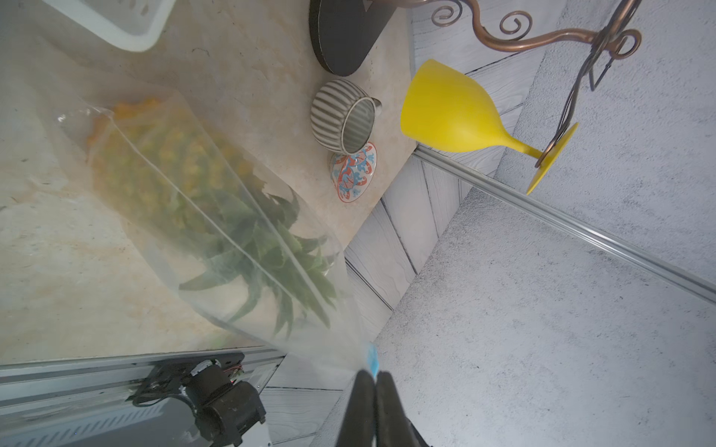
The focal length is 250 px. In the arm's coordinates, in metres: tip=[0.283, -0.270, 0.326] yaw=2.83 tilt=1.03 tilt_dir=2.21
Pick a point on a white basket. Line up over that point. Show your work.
White basket: pixel (128, 22)
Spot straight below the gripper: (47, 99)
Error right in the image ~ 0.060 m
Error up in the image ~ 0.045 m
Image right, in the arm's axes = (cos(yaw), sin(yaw)) = (cos(2.83), sin(2.83)) = (-0.952, 0.307)
Image up, in the arm's axes = (-sin(yaw), cos(yaw)) = (-0.307, -0.952)
Move = error right * image right + error up * image up = 0.060 * (-0.952, 0.307) + 0.045 * (-0.307, -0.952) = (-0.071, -0.024) m
New position = tip + move = (0.283, -0.270) + (-0.071, -0.024) = (0.212, -0.294) m
Distance to move = sqrt((-0.071)**2 + (-0.024)**2) = 0.075 m
Already lined up (within 0.02 m)? 0.075 >= 0.02, so no
